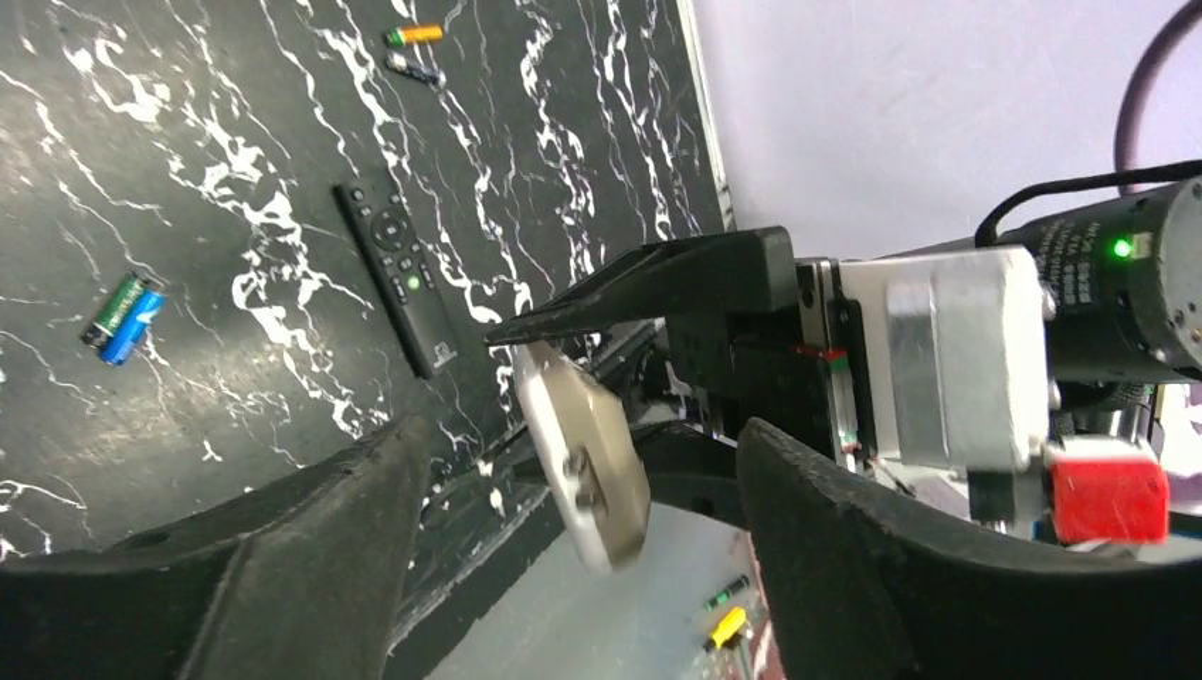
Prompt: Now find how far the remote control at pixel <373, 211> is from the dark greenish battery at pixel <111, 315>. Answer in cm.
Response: Approximately 15.9 centimetres.

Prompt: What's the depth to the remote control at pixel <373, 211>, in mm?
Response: Approximately 410 millimetres.

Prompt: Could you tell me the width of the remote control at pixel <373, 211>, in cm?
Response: Approximately 3.9 centimetres.

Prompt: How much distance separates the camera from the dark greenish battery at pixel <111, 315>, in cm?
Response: Approximately 31.5 centimetres.

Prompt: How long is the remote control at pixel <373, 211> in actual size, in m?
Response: Approximately 0.145 metres.

